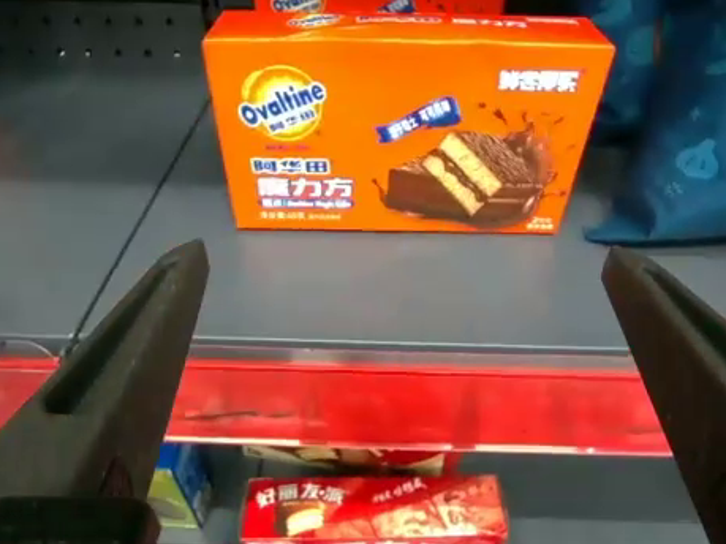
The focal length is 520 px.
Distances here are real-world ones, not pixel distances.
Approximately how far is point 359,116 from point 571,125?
0.330 feet

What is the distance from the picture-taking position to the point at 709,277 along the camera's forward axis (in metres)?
0.257

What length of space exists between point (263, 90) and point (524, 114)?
0.122 m

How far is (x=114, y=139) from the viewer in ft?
1.184

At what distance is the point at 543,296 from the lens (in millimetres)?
249

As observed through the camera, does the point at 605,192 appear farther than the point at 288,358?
Yes

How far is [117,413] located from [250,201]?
0.686 ft

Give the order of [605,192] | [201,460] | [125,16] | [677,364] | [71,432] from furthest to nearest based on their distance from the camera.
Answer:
[201,460] → [125,16] → [605,192] → [677,364] → [71,432]

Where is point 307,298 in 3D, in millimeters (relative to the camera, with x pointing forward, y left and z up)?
(249, 27, -13)

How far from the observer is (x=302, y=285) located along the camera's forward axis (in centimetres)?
25.6

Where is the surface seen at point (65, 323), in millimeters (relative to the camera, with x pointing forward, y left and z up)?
(235, 134, -23)

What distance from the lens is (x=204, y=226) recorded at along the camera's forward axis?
290 millimetres

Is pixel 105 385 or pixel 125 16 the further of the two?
pixel 125 16

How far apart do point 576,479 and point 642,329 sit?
60.1 centimetres

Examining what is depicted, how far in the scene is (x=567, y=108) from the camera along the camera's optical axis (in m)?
0.237

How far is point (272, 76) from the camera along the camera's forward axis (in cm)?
23.3

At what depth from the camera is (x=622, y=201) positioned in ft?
0.946

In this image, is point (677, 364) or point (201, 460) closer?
point (677, 364)

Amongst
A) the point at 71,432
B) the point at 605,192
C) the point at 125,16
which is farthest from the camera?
the point at 125,16

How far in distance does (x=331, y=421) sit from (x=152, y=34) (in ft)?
1.183

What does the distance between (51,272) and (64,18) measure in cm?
27.3

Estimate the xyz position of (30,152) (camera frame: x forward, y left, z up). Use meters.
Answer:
(0.347, 0.222, 0.080)

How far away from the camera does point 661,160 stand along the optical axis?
0.844 ft
